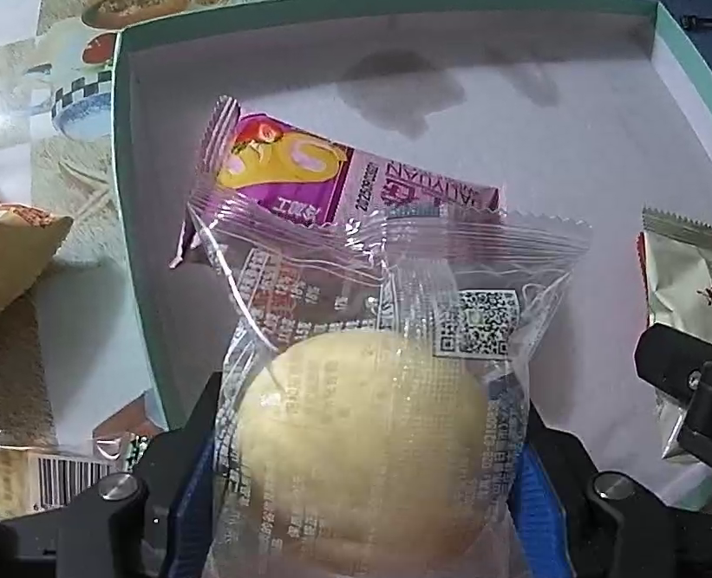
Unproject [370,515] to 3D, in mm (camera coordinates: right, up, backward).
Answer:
(3, -41, -90)

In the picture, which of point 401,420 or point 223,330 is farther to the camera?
point 223,330

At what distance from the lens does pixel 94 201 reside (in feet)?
0.59

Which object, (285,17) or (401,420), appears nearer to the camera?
(401,420)

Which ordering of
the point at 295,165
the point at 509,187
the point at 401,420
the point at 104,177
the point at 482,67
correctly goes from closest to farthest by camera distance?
the point at 401,420
the point at 295,165
the point at 104,177
the point at 509,187
the point at 482,67

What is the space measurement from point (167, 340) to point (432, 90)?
0.15 m

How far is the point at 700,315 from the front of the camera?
0.500 feet

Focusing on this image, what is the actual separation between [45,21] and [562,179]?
0.26m

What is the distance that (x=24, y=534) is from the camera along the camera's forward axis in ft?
0.22

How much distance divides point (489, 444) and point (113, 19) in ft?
0.77

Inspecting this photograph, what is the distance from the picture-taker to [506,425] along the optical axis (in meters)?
0.10

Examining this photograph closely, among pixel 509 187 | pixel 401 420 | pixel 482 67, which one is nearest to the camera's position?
pixel 401 420

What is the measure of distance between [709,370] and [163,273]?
15.7 centimetres

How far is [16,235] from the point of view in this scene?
0.14 m

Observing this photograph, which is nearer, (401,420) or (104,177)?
(401,420)

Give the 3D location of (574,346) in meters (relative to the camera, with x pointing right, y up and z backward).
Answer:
(0.084, -0.023, -0.192)

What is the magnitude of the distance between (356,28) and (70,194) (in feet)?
0.45

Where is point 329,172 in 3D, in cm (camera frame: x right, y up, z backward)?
(-0.8, 3.4, -15.2)

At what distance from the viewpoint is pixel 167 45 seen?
18.2 cm

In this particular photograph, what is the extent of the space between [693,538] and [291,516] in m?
0.07

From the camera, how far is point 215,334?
0.555 ft

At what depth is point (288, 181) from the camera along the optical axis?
0.490 feet

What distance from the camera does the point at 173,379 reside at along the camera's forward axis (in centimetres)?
14.6
